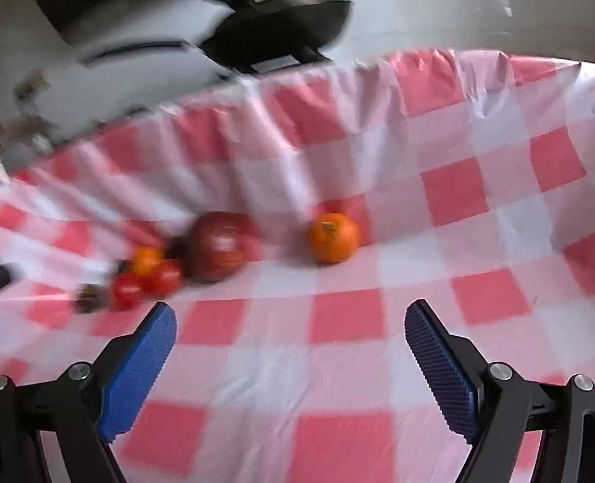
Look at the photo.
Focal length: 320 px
Is point (473, 65) farther from the camera than point (51, 149), or is it the other way around?
point (51, 149)

Work out which of point (307, 274) and point (454, 138) is closer to the camera.
point (454, 138)

For this image, determine the depth of point (519, 228).
23.1 cm

Identify the one closer to the camera: point (387, 178) or point (357, 452).
point (357, 452)

